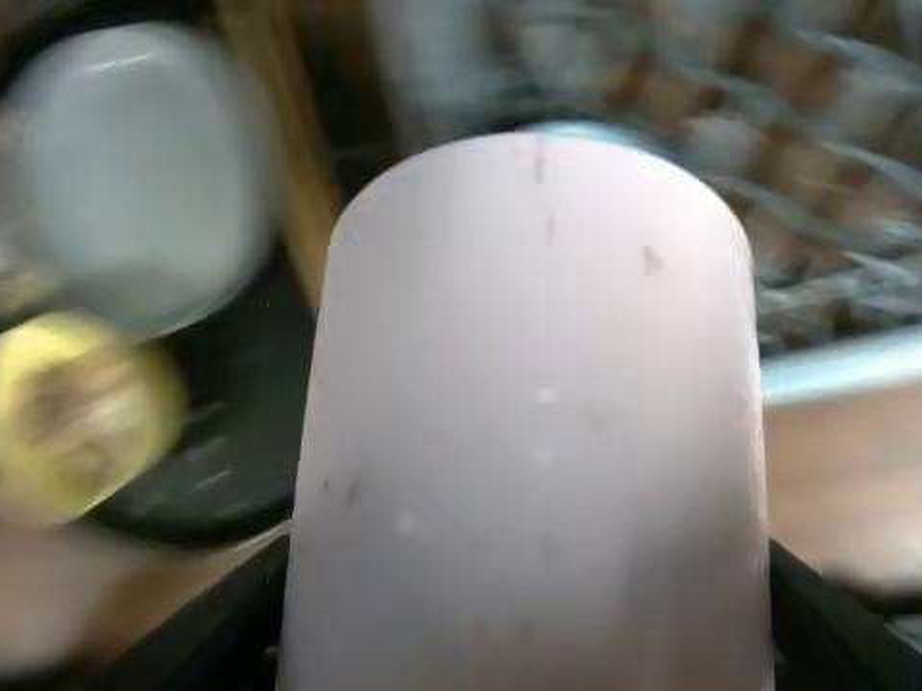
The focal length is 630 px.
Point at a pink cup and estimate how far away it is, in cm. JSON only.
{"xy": [534, 386], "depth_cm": 6.2}
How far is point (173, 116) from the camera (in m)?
0.383
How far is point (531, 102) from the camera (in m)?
0.318
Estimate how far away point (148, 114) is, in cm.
38.7
